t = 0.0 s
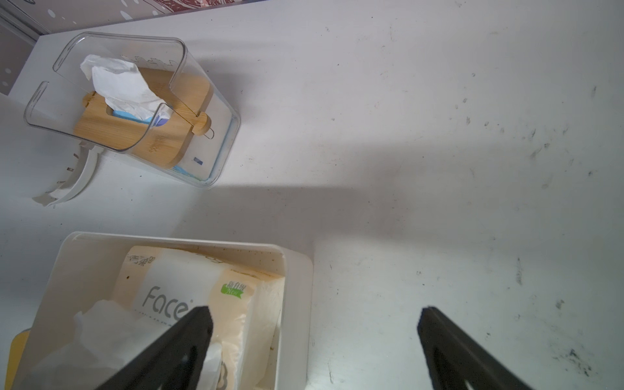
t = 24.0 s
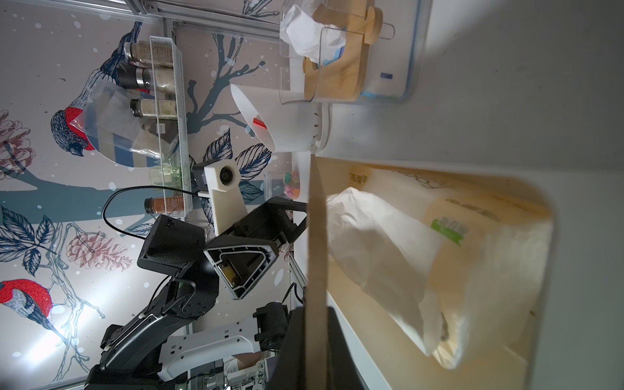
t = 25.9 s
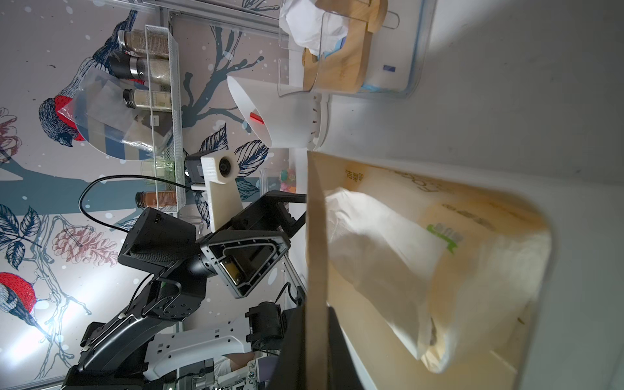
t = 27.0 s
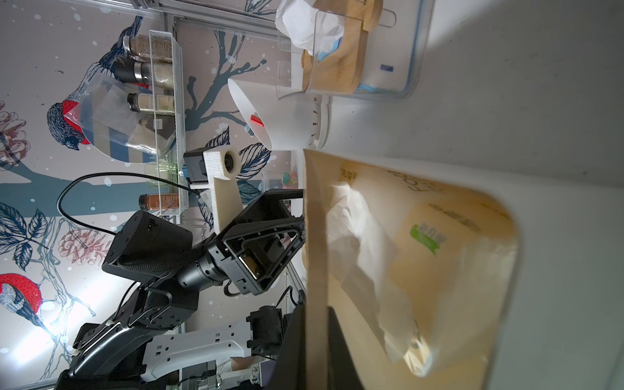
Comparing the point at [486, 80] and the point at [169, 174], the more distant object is the point at [169, 174].
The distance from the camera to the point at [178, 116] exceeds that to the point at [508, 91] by 0.458 metres.
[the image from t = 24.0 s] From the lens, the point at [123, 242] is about 0.692 metres away.
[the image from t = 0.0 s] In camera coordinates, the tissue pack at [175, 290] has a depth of 0.180 metres.
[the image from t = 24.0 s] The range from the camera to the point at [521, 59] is 0.141 metres.
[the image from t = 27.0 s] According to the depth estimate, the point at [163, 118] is 0.586 metres from the camera.
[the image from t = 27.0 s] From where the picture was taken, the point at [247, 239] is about 0.204 metres away.
